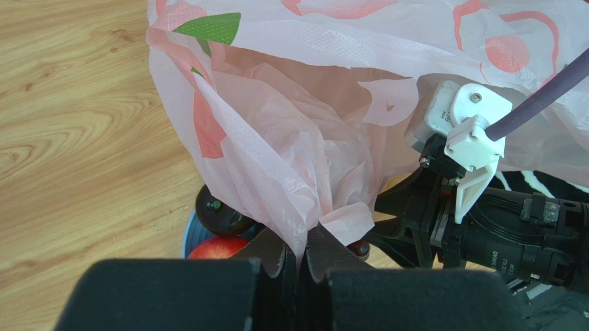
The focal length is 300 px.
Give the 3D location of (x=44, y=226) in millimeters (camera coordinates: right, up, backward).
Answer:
(-273, -63, -317)

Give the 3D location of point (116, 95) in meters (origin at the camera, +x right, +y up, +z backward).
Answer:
(-0.210, 0.084, -0.340)

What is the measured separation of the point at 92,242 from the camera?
0.324 m

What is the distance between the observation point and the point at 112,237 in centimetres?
32.9

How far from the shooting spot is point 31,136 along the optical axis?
12.64 inches

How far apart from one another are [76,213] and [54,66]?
0.545 ft

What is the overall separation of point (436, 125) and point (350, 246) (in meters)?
0.188

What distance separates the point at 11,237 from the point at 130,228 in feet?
0.379

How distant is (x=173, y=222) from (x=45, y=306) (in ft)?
0.497

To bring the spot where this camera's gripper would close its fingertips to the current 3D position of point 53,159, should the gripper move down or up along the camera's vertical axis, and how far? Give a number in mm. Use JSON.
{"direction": "up", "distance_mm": 28}

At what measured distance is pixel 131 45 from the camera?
13.67 inches

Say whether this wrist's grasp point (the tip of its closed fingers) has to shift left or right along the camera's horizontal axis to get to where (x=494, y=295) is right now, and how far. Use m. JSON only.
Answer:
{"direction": "right", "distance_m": 0.021}

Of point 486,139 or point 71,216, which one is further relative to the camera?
point 71,216

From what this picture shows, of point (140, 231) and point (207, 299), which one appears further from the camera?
point (140, 231)

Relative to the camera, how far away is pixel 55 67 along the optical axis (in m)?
0.330

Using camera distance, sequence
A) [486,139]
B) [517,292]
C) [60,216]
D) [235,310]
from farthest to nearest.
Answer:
[517,292], [60,216], [486,139], [235,310]

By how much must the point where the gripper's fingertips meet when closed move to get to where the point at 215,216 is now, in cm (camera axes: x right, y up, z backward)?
(-7.7, -2.6, -12.9)

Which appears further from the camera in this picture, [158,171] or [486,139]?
[158,171]

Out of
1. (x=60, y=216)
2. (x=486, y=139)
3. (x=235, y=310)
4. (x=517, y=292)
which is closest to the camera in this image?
(x=235, y=310)

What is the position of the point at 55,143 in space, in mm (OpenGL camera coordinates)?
(-268, 28, -325)

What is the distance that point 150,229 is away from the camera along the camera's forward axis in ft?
1.104

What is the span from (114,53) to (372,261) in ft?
1.312

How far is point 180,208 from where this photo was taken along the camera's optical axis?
13.55 inches

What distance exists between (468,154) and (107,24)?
0.399 m

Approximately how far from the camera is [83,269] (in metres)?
0.321

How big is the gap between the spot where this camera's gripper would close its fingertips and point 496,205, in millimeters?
136

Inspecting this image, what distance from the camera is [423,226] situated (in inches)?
7.41
